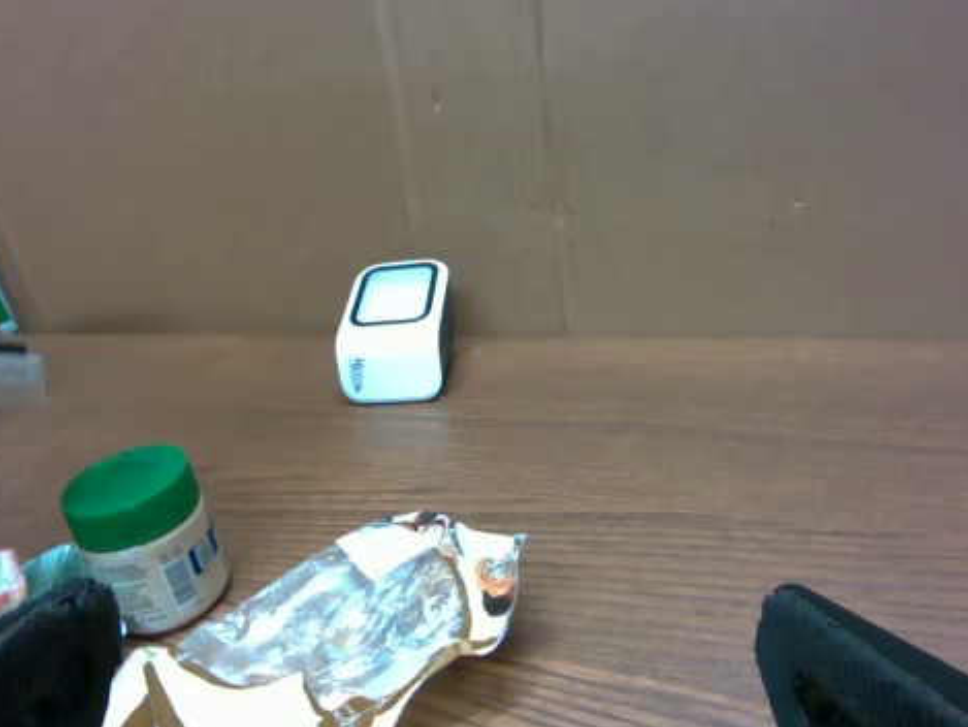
Operator: Which way, leftward or rightward in the camera's view, must the green-lidded jar be slid to knock into the white barcode scanner?
Robot: Rightward
Operator: If depth is the z coordinate along the optical axis, pointing away from the lens, is the depth of the green-lidded jar higher than that of the white barcode scanner?
Robot: No
Operator: Would an on-camera flash light the green-lidded jar less strongly than the white barcode scanner?
Robot: No
Operator: For someone facing the lens head-on, which arm, left or right, would have to reach across their body to touch the green-lidded jar?
Robot: Left
